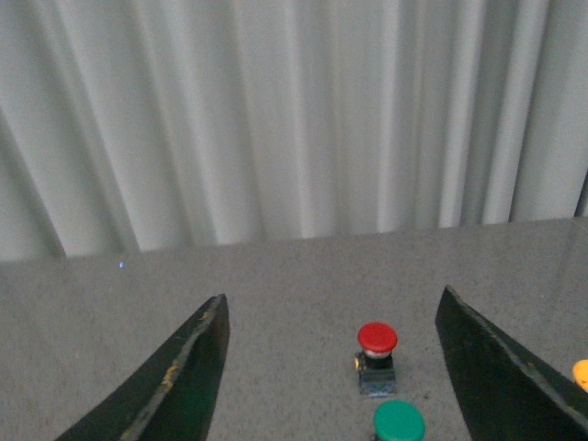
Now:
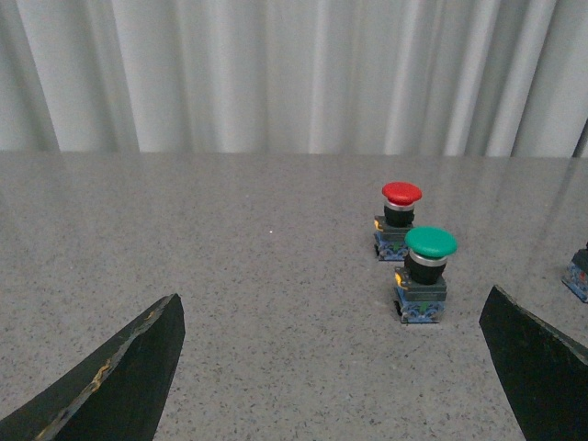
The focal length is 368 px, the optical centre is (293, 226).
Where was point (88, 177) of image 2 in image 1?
[91, 292]
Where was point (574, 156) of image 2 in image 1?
[576, 216]
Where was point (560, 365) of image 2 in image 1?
on the gripper
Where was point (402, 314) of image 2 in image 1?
out of view
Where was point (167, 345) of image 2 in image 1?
on the gripper
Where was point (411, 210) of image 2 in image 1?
[388, 356]
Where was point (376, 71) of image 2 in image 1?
[360, 154]
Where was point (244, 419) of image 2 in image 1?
out of view
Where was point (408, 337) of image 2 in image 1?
out of view
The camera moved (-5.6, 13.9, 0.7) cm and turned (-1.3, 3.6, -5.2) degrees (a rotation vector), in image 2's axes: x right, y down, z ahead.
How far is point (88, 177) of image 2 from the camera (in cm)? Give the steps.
In image 1: (91, 292)
Lens distortion: small
Without the rotation = (91, 292) rotated by (1.3, -3.6, 5.2) degrees = (56, 266)
Shift in y = 266 - 177 = 89 px
Pixels from centre = 266 - 226 = 40 px
Depth = (focal length × move down - pixels from centre × move ahead) / shift = (368 × 13.9 - 40 × 0.7) / 89 = (5115.2 - 28) / 89 = 5087.2 / 89 = 57.2 cm
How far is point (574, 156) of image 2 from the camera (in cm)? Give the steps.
In image 1: (576, 216)
Lens distortion: small
Without the rotation = (576, 216) rotated by (1.3, -3.6, 5.2) degrees = (541, 232)
Shift in y = 232 - 156 = 76 px
Pixels from centre = 232 - 226 = 6 px
Depth = (focal length × move down - pixels from centre × move ahead) / shift = (368 × 13.9 - 6 × 0.7) / 76 = (5115.2 - 4.2) / 76 = 5111 / 76 = 67.2 cm
